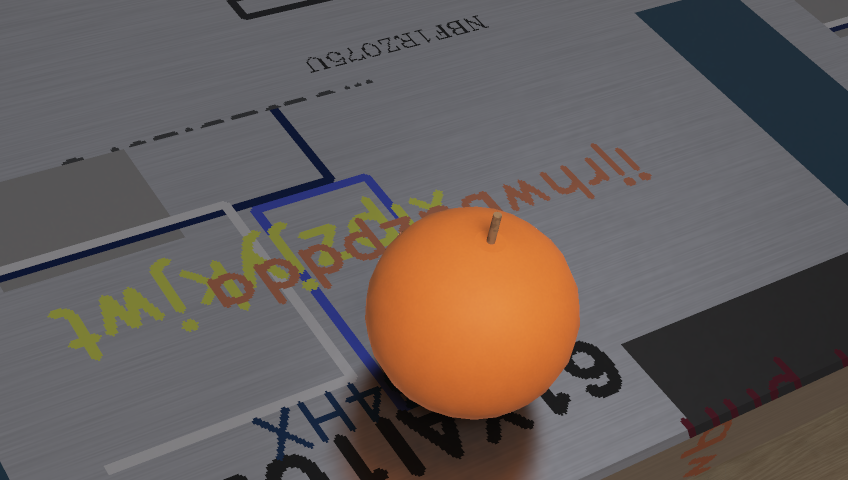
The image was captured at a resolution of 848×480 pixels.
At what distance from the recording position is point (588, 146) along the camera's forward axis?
545 millimetres

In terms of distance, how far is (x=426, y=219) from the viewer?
427mm

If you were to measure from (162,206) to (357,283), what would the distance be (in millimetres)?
70

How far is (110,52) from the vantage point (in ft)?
1.774

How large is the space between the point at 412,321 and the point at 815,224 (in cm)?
19.3

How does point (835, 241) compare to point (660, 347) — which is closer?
point (660, 347)

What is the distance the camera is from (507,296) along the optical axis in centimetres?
40.5

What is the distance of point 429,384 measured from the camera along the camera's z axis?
412 mm

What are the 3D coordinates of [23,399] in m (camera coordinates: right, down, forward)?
(-0.114, 0.045, 0.421)

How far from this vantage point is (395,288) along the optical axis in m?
0.413

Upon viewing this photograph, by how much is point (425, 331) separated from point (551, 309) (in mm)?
36

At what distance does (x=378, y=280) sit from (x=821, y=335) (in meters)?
0.162

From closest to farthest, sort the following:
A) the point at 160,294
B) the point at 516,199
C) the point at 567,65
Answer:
the point at 160,294
the point at 516,199
the point at 567,65

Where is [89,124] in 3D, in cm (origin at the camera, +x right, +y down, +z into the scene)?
(-11.5, -4.0, 51.0)

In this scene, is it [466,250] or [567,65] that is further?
[567,65]

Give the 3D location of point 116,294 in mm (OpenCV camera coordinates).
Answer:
(-94, 17, 456)

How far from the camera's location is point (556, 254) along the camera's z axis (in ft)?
1.390

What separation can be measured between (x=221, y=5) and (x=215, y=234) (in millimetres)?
128

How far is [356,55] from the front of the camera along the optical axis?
0.563 m

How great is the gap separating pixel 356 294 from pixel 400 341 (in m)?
0.063

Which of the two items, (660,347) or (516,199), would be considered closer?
(660,347)

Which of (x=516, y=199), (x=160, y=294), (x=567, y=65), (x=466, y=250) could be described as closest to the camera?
(x=466, y=250)

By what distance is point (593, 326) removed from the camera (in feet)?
1.568
